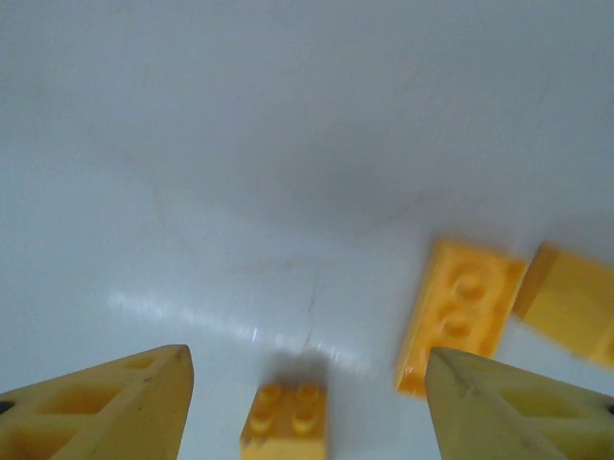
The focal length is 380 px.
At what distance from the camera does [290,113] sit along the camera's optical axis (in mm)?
145

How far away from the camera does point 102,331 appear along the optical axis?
171 mm

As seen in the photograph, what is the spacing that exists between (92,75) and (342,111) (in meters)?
0.101

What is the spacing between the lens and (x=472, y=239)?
0.148 meters

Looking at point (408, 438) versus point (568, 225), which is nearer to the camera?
point (568, 225)

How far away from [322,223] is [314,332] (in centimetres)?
4.7

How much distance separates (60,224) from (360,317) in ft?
0.444

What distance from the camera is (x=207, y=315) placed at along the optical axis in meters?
0.164

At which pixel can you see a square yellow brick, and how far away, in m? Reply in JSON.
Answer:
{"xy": [285, 427], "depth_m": 0.141}

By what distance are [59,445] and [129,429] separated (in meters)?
0.010

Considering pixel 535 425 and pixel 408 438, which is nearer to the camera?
pixel 535 425

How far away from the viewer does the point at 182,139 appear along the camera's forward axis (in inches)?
5.94

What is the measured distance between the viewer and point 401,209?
0.486 feet

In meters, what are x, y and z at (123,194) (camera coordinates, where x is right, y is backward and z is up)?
(-0.076, -0.157, 0.015)

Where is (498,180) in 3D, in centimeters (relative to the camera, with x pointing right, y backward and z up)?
(7.4, -14.3, 1.9)

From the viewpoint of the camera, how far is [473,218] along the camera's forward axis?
0.480 feet

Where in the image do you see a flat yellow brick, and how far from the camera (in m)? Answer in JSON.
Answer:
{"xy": [460, 310], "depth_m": 0.141}

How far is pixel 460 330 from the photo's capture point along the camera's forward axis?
14.3 cm

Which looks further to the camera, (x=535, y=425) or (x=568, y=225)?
(x=568, y=225)
